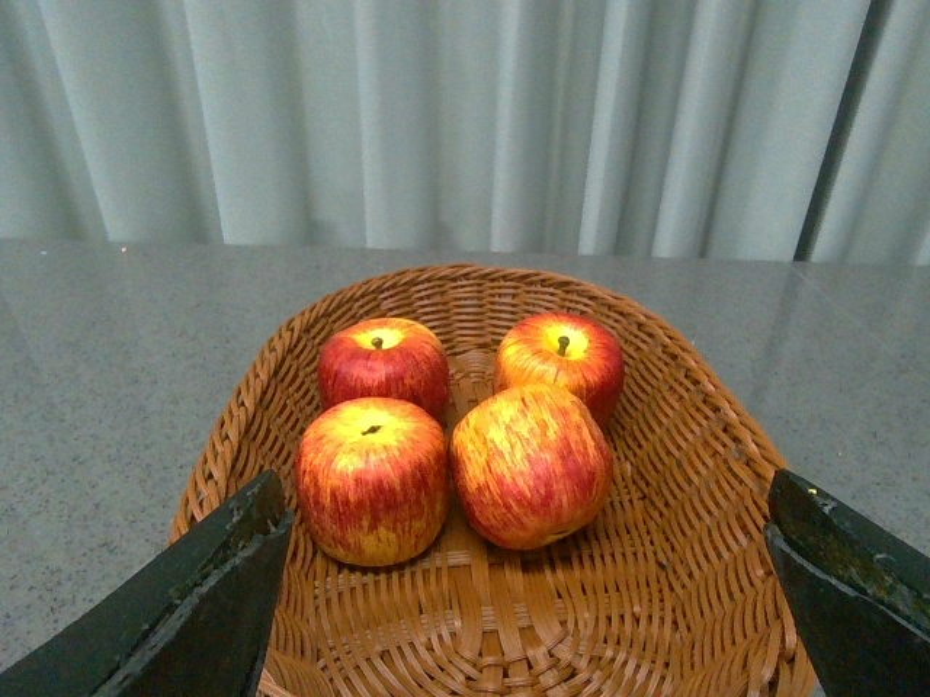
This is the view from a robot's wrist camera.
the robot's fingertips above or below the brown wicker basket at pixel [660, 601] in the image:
above
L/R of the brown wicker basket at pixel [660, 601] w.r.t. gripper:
right
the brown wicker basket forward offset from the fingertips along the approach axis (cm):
8.1
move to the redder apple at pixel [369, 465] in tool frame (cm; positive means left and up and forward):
[4.6, -8.2, 9.9]
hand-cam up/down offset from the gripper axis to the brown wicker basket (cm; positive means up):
-14.1
